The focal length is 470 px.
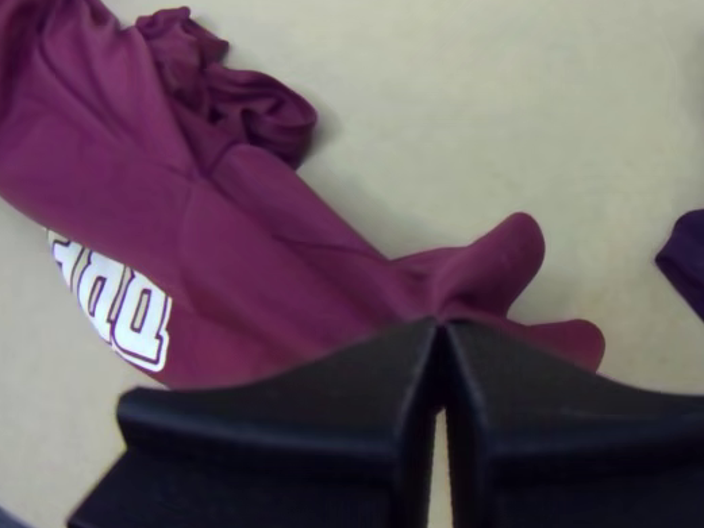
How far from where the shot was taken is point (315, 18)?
0.295 meters

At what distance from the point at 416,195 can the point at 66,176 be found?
21.2 centimetres

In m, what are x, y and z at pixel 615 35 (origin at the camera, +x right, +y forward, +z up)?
(0.182, 0.260, 0.160)

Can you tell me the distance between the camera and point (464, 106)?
26.0 cm

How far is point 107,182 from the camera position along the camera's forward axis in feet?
0.772

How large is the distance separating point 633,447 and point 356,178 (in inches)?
9.13

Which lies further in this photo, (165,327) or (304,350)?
(165,327)

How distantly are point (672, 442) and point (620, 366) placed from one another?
0.207 meters

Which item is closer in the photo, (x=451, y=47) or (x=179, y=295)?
(x=179, y=295)

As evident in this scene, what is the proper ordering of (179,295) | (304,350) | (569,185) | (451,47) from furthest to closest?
(451,47) → (569,185) → (179,295) → (304,350)

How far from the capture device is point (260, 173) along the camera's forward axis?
22.2 cm

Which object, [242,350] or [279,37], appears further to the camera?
[279,37]

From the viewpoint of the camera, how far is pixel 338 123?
26.8 cm

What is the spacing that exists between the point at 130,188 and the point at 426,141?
0.557ft

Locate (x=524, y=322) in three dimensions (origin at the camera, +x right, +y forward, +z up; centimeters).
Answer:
(8.6, 22.3, -3.1)

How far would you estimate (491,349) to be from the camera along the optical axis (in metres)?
0.075

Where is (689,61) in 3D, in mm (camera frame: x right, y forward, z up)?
(241, 247, 144)

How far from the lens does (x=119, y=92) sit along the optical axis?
0.249 metres

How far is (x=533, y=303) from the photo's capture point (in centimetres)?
22.4

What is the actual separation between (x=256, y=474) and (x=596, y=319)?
22.0 centimetres

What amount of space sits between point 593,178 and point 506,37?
11.6cm

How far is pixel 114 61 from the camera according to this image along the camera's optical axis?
25.6cm

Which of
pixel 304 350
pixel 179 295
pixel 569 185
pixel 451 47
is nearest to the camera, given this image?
pixel 304 350
